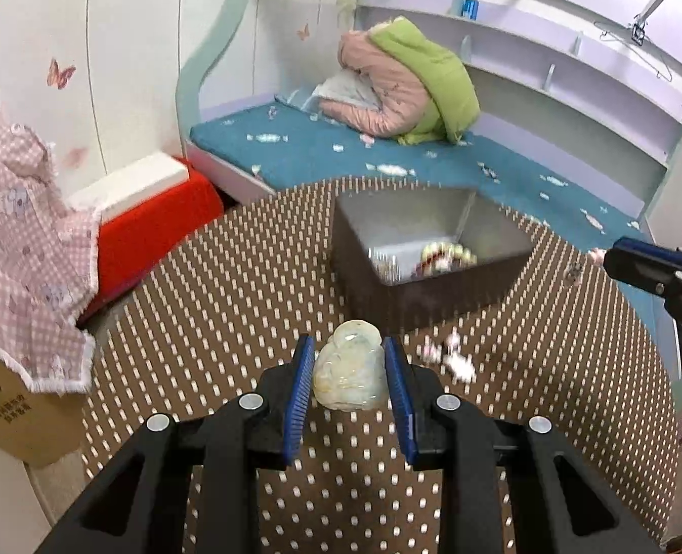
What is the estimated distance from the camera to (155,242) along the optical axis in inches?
39.46

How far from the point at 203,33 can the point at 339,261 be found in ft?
4.454

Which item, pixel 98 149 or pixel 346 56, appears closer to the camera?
pixel 98 149

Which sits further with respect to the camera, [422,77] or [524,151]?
[524,151]

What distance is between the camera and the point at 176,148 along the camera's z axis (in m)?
1.195

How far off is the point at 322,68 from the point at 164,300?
1799 mm

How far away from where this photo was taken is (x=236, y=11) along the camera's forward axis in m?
0.936

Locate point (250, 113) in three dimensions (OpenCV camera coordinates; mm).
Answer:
(-444, -783, 1306)

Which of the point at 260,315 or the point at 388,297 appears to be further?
the point at 260,315

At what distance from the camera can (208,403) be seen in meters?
0.179

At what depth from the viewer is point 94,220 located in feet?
2.559

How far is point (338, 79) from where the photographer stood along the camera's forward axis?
4.013 ft

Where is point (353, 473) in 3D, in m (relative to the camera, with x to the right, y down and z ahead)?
(0.007, 0.117, 0.158)

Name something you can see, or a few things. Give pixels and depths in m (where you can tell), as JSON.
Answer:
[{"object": "dark square box", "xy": [429, 263]}, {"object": "pink cloth", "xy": [10, 253]}, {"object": "pale jade pendant", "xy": [348, 371], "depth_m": 0.121}, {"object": "round brown dotted table", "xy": [196, 370], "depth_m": 0.194}, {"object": "blue bed", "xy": [399, 162], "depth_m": 1.079}, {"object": "red box", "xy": [156, 222], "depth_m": 0.971}]

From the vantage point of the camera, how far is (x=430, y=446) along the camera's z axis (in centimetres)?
6.6

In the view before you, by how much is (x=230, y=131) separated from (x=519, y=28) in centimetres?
149.1

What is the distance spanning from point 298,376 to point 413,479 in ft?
0.406

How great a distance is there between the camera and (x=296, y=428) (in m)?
0.078
